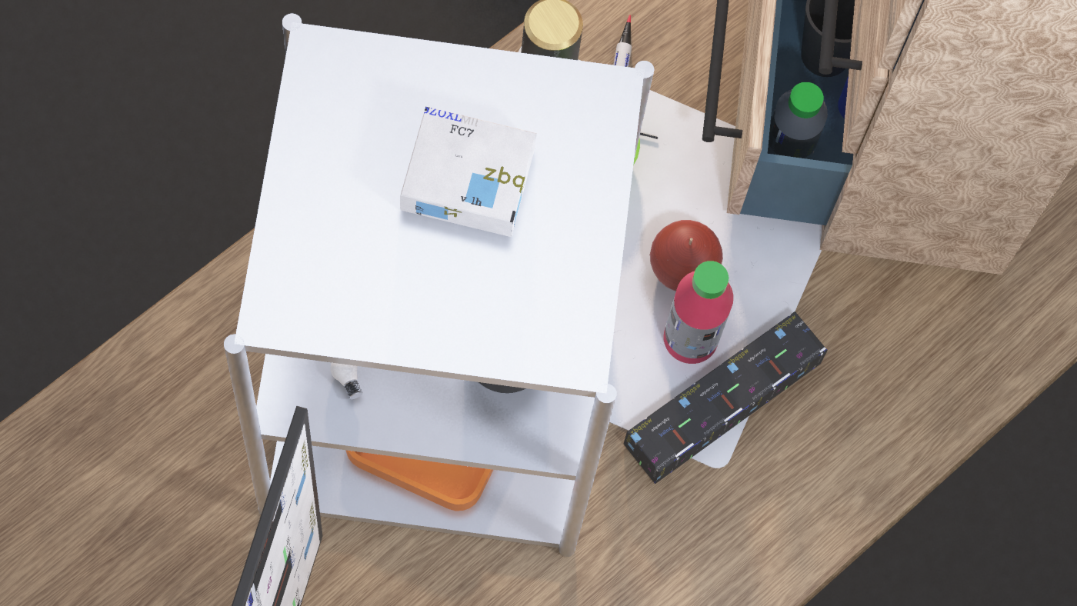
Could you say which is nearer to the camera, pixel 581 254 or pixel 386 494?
pixel 581 254

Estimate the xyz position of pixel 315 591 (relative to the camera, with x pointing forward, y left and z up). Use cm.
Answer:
(204.1, 19.5, -25.1)

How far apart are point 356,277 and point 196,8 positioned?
1693 mm

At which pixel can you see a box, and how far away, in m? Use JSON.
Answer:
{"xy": [725, 397], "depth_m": 2.083}

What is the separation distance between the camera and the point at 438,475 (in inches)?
81.35

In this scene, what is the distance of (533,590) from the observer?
205.2cm

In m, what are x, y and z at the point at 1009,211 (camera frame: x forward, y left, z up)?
(2.051, -0.413, 0.080)

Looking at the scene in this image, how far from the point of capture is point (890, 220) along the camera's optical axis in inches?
82.62

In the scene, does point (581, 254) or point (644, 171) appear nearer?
point (581, 254)

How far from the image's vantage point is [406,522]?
2053 mm

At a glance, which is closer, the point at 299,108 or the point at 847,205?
the point at 299,108

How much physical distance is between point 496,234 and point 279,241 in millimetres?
157

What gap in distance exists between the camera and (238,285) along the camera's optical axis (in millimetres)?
2138

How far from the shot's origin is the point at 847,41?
214.0 cm

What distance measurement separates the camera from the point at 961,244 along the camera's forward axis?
212.9 cm

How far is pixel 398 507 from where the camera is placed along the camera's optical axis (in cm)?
205.7

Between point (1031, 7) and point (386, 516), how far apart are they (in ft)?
2.370

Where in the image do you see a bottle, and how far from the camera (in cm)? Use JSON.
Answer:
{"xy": [798, 121], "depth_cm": 211.9}

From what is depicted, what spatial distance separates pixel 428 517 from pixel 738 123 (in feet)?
1.546
